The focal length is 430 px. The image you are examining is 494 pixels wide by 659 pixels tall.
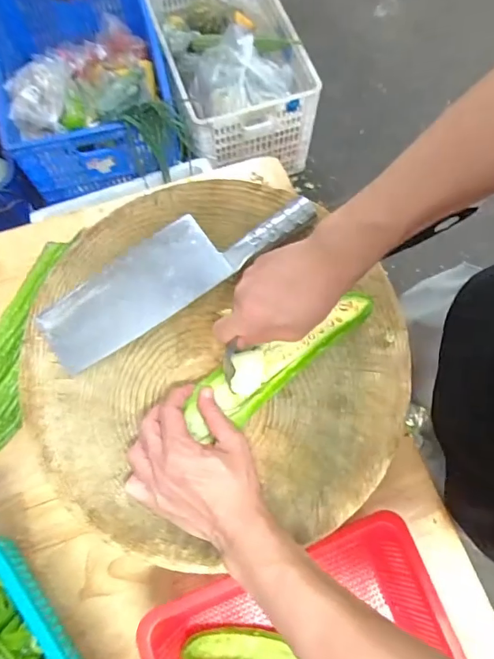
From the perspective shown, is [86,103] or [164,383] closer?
[164,383]

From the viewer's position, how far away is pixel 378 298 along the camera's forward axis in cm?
46.7

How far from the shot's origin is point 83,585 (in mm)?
520

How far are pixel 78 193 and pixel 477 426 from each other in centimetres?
134.9

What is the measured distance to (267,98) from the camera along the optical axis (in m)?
1.364

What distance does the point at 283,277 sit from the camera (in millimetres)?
361

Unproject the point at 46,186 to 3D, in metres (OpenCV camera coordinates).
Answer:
(-0.626, -0.446, 1.337)

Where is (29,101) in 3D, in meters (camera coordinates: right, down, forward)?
(-0.628, -0.658, 1.239)

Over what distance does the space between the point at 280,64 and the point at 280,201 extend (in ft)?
3.788

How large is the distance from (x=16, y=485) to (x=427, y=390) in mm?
569

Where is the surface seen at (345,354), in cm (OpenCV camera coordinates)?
(10.5, 2.6, 45.9)

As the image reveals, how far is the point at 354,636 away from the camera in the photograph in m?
0.279

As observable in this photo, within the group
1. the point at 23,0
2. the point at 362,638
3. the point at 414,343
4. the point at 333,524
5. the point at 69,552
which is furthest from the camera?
the point at 23,0

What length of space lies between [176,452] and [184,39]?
4.966 ft

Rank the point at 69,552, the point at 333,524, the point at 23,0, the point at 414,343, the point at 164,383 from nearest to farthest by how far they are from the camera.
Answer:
the point at 333,524
the point at 164,383
the point at 69,552
the point at 414,343
the point at 23,0

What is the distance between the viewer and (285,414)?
44.3 cm

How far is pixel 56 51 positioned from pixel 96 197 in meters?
0.673

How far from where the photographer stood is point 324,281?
0.355 meters

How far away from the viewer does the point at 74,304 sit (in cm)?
46.7

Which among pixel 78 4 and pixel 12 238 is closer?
pixel 12 238

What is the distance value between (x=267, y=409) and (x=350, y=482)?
0.107 metres

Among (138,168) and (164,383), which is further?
(138,168)

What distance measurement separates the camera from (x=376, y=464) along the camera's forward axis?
1.390 feet
